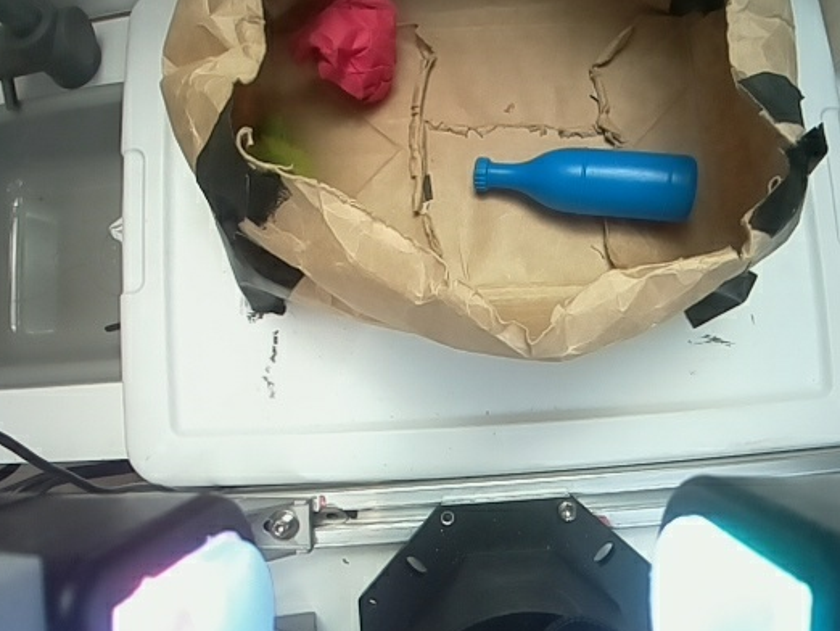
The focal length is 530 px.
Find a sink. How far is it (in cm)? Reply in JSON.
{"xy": [31, 234], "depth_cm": 35.1}
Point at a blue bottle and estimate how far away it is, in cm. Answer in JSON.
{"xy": [592, 182], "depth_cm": 26.4}
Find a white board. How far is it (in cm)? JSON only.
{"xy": [483, 411], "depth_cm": 28.1}
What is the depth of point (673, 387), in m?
0.281
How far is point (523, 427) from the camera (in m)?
0.280
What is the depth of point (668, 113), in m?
0.292
